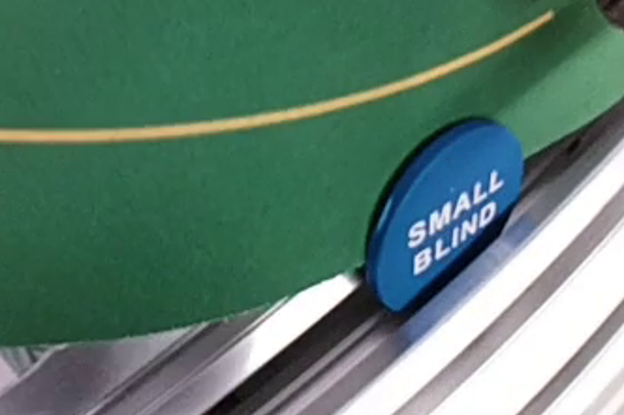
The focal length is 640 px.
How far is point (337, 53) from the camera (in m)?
0.117
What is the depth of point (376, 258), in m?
0.128
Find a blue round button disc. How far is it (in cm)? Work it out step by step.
Position in the image: (457, 190)
Opposite edges: (374, 290), (506, 130)
Apparent size = sqrt((506 - 374)^2 + (290 - 130)^2) = 207 px
Physical size ≈ 4.5 cm
Distance from the camera = focal length * physical size / apparent size = 640 * 4.5 / 207 = 13.9 cm
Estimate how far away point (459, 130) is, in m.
0.131
